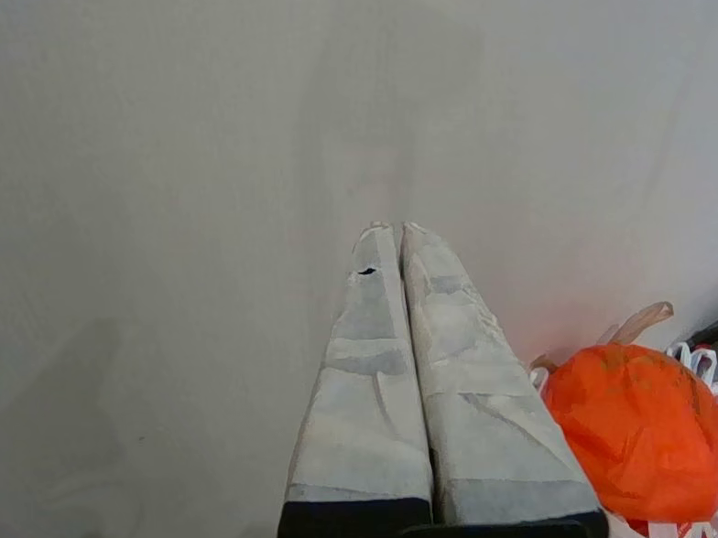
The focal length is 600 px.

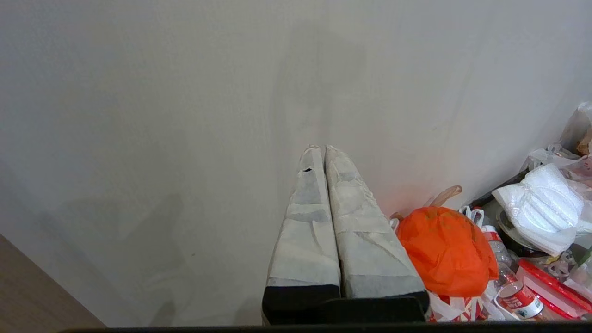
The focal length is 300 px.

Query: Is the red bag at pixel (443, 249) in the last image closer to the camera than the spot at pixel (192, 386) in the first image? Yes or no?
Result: No.
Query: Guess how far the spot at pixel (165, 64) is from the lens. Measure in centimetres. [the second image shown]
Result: 27.2
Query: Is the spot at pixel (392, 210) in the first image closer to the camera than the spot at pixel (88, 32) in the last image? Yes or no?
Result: No.
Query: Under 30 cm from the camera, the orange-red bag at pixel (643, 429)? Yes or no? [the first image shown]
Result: No.
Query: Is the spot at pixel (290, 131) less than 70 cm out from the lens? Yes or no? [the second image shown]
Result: Yes.
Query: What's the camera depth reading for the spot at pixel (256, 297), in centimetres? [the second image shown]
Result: 59.6
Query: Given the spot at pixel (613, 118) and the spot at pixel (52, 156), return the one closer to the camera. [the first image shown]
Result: spot at pixel (52, 156)
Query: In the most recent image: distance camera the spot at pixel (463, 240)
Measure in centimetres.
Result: 59.0
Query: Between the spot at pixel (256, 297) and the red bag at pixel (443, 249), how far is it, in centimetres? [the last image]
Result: 37.1
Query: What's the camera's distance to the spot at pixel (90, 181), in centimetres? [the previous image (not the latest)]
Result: 30.5
